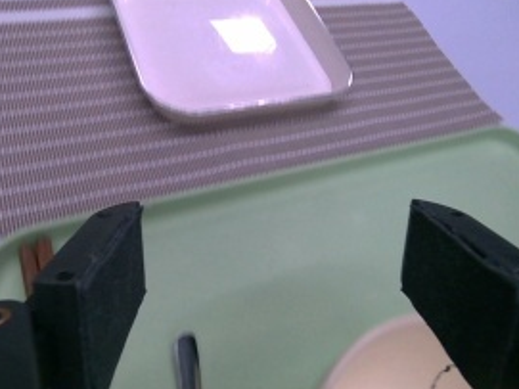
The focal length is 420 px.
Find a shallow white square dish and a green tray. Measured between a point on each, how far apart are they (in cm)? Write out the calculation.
Shallow white square dish: pixel (236, 54), depth ≈ 29.9 cm
Green tray: pixel (272, 248), depth ≈ 22.4 cm
Difference across the image ≈ 13.3 cm
Depth difference = 29.9 - 22.4 = 7.5 cm
Total distance = √(difference across the image² + depth difference²) = √(13.3² + 7.5²) = 15.3 cm
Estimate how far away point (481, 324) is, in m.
0.075
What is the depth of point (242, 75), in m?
0.288
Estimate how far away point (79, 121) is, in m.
0.240
